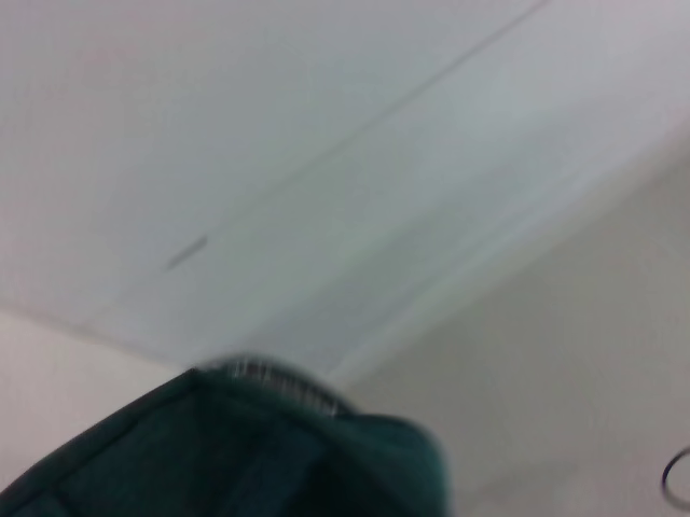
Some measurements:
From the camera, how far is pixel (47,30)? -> 32.4 centimetres
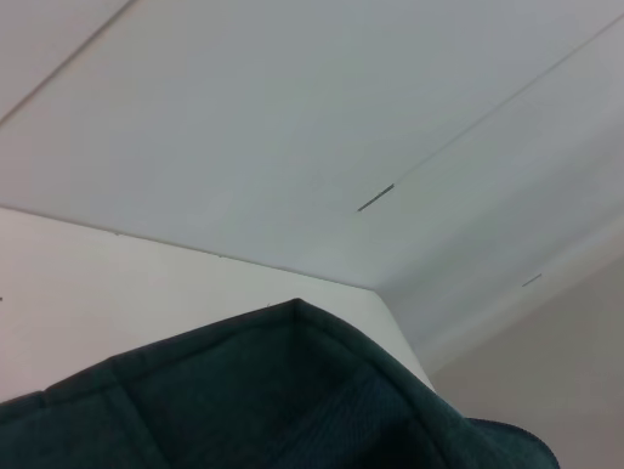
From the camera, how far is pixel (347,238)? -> 74.2 centimetres
